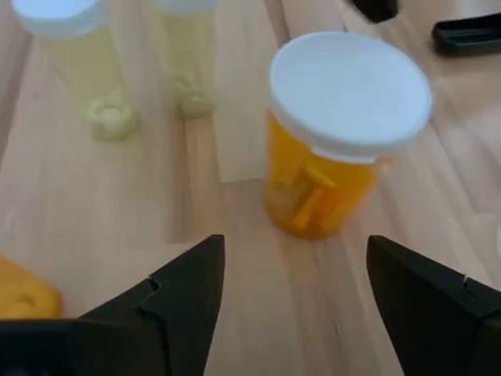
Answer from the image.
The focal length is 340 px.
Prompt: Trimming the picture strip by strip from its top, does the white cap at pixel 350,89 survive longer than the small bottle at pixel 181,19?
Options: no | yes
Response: yes

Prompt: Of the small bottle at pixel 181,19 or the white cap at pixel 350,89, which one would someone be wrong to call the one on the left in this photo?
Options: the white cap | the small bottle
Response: the white cap

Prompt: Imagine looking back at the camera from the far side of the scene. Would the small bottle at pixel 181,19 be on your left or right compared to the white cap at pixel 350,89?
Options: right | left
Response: right

